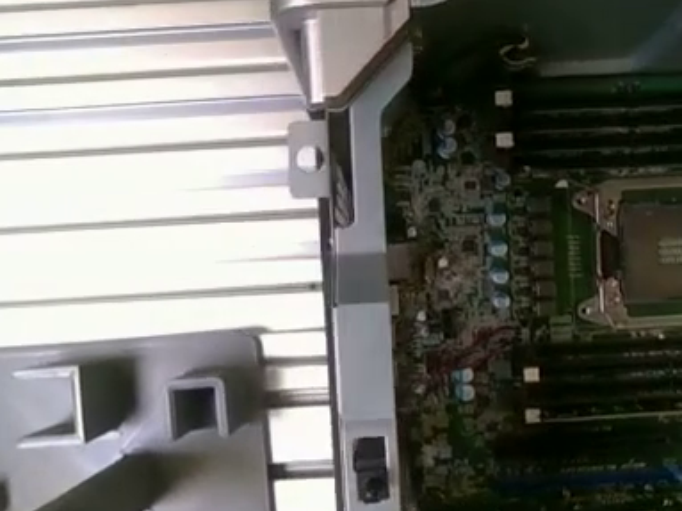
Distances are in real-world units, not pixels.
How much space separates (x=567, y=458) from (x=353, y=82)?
23.0cm

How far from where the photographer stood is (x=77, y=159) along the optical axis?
39.5 centimetres

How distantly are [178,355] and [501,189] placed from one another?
0.190 metres

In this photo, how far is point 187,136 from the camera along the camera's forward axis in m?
0.391

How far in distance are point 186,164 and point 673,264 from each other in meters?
0.261

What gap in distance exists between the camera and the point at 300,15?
0.220 metres

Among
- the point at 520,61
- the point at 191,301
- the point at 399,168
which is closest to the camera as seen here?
the point at 520,61

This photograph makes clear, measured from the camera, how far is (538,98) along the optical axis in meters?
0.354

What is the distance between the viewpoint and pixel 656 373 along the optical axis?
0.343 metres

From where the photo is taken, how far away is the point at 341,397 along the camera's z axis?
8.14 inches

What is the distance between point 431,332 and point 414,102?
116 millimetres

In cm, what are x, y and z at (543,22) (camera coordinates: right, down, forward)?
(8.3, -9.5, 29.0)

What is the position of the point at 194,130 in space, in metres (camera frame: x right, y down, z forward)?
(-0.078, -0.066, 0.391)

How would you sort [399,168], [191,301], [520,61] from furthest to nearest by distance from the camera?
[191,301] → [399,168] → [520,61]

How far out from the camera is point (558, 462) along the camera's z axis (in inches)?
13.59

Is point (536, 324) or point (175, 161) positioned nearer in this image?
point (536, 324)

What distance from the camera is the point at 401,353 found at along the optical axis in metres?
0.347

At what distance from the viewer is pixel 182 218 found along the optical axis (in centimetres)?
38.9

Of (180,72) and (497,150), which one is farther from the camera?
(180,72)

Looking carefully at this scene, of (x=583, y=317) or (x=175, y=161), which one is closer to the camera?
(x=583, y=317)

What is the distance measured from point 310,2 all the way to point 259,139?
17.7 cm

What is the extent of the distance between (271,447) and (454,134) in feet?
0.629

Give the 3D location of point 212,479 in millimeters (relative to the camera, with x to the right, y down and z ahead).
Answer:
(-69, 120, 374)
